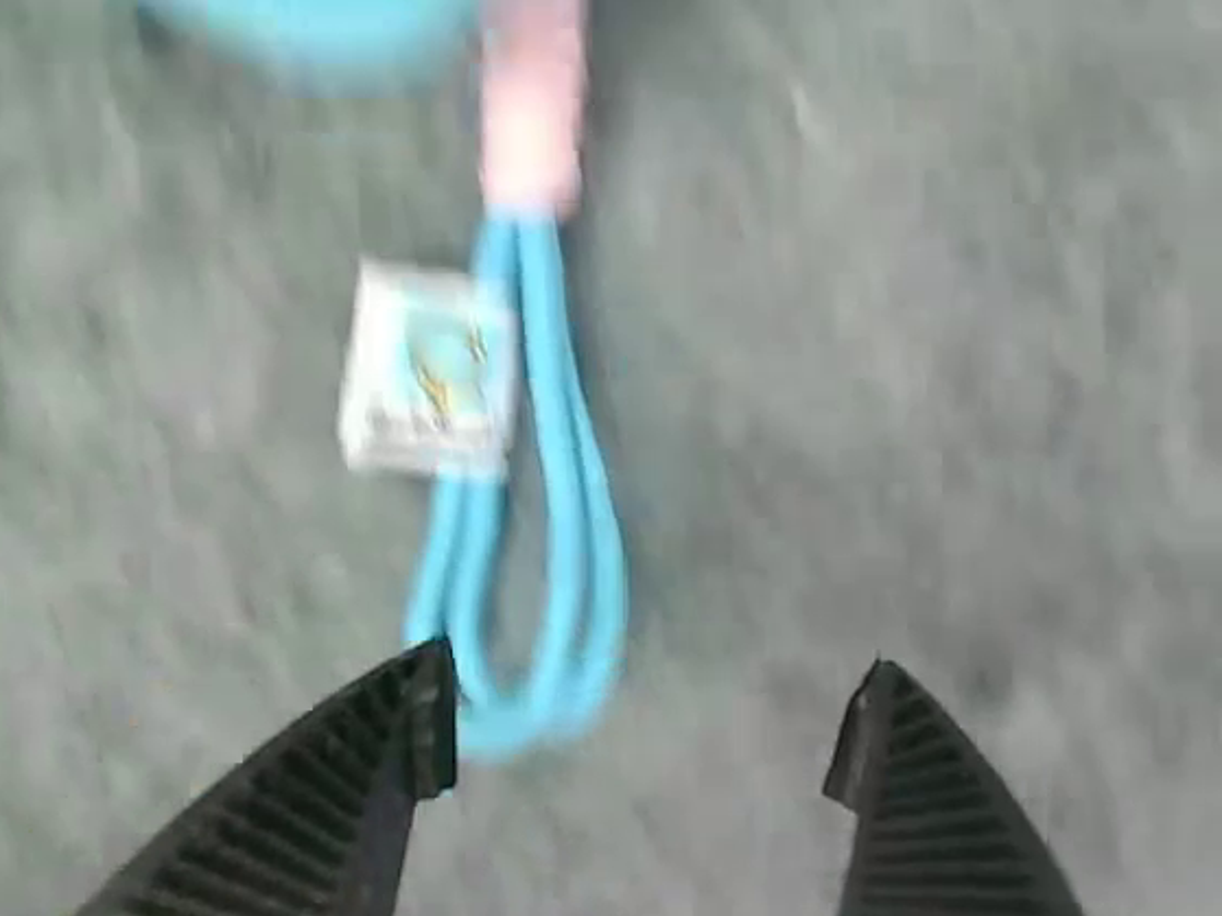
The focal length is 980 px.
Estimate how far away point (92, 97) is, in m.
0.16
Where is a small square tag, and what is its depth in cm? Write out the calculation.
Pixel: (427, 403)
Edge pixels: (419, 472), (444, 273)
Apparent span = sqrt((444 - 419)^2 + (472 - 273)^2) = 201 px
Physical span ≈ 3.5 cm
Depth = focal length * physical span / apparent span = 980 * 3.5 / 201 = 17.1 cm
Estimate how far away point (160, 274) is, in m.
0.17
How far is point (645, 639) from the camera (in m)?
0.19
